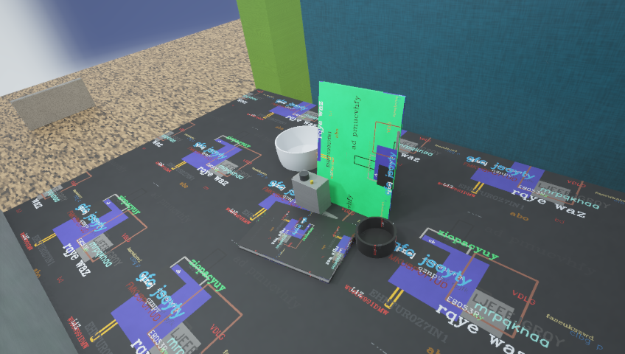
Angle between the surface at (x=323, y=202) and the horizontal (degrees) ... 90
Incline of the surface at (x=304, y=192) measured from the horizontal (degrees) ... 90
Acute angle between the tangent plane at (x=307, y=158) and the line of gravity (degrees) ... 2
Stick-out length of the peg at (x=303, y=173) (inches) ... 0.5
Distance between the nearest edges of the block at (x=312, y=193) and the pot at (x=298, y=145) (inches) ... 3.3
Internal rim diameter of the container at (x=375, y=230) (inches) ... 2.5
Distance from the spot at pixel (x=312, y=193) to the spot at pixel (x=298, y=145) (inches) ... 10.9
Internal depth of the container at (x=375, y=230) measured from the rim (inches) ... 1.1
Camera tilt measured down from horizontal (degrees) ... 37
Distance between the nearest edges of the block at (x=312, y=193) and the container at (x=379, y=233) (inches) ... 3.7
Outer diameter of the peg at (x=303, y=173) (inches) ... 0.8
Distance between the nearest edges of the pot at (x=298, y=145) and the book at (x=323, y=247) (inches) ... 4.7
